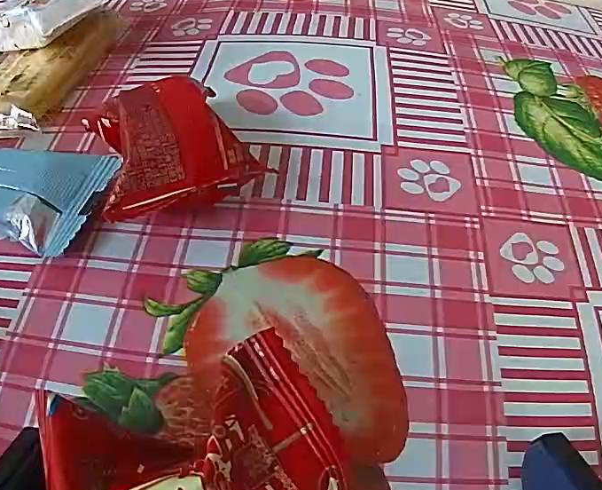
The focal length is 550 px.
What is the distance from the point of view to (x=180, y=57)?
21.3 centimetres

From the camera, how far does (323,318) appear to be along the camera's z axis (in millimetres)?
134

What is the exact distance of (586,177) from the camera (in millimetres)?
171

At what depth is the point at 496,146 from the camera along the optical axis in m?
0.179

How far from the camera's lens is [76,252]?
0.479 ft

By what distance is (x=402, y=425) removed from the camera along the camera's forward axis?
0.116m

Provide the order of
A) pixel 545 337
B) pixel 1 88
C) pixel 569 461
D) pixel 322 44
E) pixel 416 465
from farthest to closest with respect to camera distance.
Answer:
pixel 322 44 → pixel 1 88 → pixel 545 337 → pixel 416 465 → pixel 569 461

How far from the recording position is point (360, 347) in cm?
12.9

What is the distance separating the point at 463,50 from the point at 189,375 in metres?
0.181

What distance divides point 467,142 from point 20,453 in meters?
0.161

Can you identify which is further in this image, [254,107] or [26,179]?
[254,107]

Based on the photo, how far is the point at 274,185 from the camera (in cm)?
16.4

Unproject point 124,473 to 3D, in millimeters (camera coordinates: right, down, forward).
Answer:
(-32, 41, 89)

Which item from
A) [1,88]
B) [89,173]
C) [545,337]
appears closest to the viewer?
[545,337]

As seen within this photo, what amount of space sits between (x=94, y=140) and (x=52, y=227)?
0.153ft

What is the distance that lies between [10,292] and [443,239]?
12.3 cm

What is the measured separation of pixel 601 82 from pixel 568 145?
6.3 cm

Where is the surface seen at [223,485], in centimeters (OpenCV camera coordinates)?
(-1.3, 3.9, 8.2)

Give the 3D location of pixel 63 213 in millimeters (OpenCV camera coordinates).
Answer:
(-67, -10, 145)

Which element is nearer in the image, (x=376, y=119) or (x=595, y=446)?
(x=595, y=446)

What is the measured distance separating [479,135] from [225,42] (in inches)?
4.39

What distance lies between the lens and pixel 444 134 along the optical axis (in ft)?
0.598
